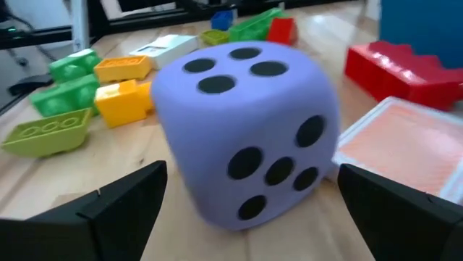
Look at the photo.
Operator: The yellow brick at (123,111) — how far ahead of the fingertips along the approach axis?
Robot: 0.121 m
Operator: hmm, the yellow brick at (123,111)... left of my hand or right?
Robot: left
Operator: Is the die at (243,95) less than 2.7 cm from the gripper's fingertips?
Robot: no
